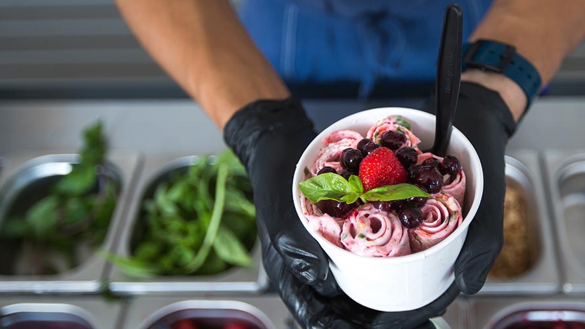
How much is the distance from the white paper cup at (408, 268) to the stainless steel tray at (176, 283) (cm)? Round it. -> 36
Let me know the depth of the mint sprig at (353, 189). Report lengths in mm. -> 395
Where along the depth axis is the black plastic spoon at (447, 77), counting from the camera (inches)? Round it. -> 16
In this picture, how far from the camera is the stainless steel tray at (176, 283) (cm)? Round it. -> 69
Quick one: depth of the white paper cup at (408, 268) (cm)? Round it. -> 40
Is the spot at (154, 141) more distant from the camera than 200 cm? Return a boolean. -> false
